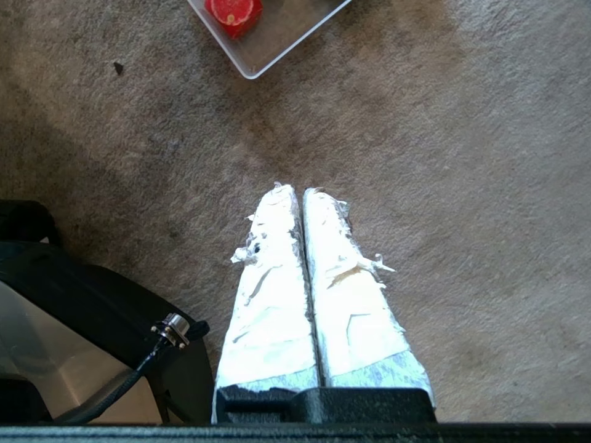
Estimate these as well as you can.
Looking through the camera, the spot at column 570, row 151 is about 550 mm away.
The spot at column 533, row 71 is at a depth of 513 mm.
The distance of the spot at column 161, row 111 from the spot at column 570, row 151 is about 542 mm.
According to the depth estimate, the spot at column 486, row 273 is 598 mm from the camera.
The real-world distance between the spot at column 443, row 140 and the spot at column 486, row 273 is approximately 212 mm.
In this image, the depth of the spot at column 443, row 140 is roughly 532 mm.
